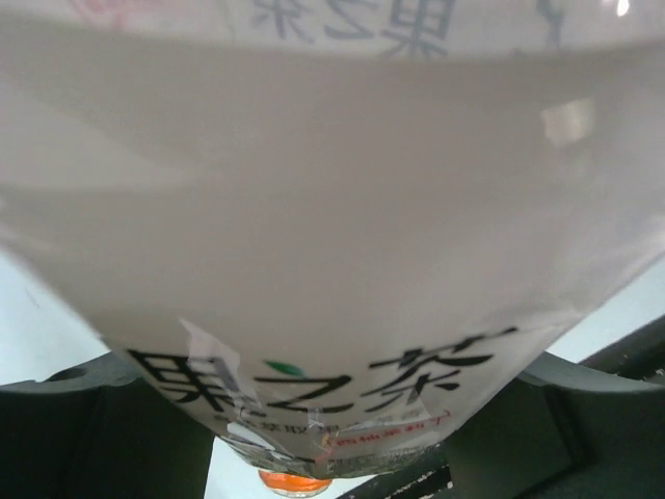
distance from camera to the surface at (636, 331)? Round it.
approximately 11 inches
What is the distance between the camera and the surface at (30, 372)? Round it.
approximately 16 inches
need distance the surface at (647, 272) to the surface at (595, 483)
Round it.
approximately 13 inches
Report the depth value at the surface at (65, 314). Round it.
approximately 15 inches
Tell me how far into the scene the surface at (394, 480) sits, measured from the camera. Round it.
approximately 13 inches
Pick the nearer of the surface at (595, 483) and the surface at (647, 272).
the surface at (595, 483)
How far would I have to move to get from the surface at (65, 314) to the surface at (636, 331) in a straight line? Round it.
approximately 19 inches
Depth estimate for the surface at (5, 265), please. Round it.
approximately 16 inches
